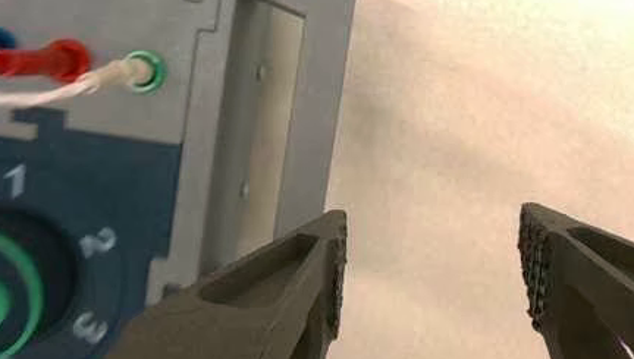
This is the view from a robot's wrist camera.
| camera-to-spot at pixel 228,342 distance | 81 millimetres |
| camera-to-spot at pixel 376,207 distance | 296 millimetres |
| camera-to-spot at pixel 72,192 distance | 213 millimetres |
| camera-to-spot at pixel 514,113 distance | 284 millimetres |
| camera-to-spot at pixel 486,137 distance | 287 millimetres |
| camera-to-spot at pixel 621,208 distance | 287 millimetres |
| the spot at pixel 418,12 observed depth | 280 millimetres |
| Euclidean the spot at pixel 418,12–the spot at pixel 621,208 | 136 millimetres |
